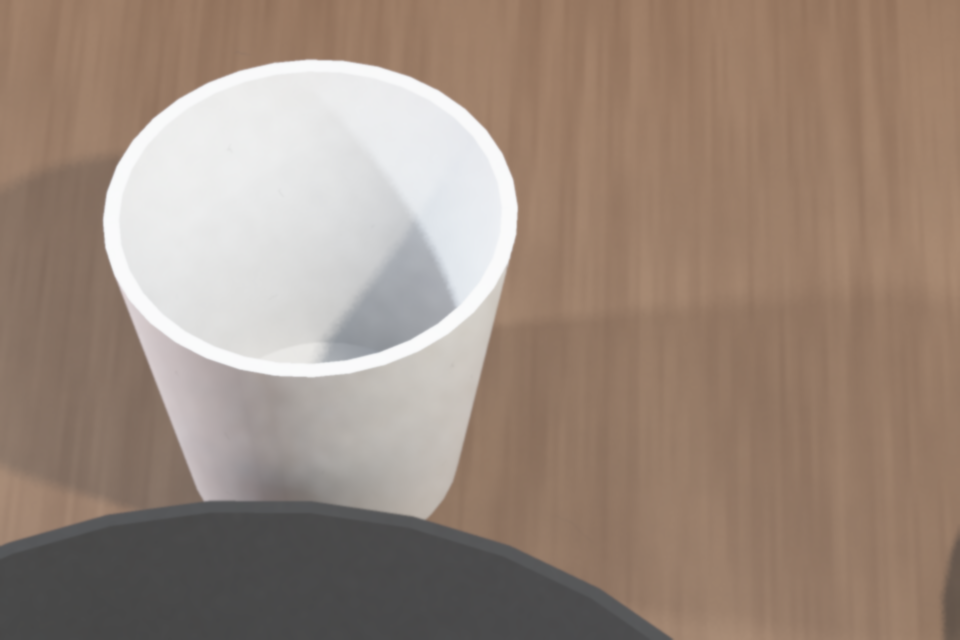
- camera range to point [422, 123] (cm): 87
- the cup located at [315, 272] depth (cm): 91
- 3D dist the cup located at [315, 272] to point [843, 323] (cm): 12
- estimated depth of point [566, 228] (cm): 95
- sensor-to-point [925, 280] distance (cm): 94
